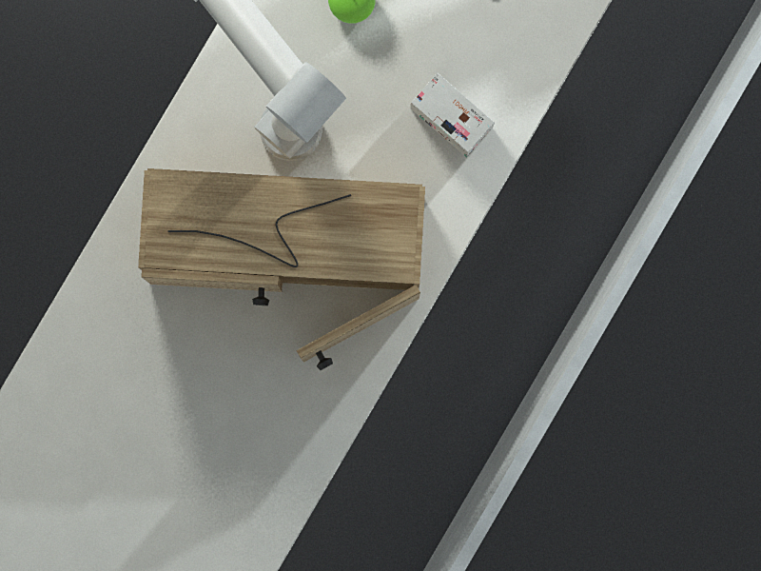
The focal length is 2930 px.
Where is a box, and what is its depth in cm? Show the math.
Position in the image: (452, 114)
Endpoints: (423, 89), (481, 140)
Apparent size = √((481 − 423)² + (140 − 89)²) = 77 px
Real size ≈ 12.3 cm
Depth = focal length × real size ÷ apparent size = 2930 × 12.3 ÷ 77 = 468.0 cm
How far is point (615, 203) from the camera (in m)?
5.496
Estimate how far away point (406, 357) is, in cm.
547.9
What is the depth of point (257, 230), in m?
4.566
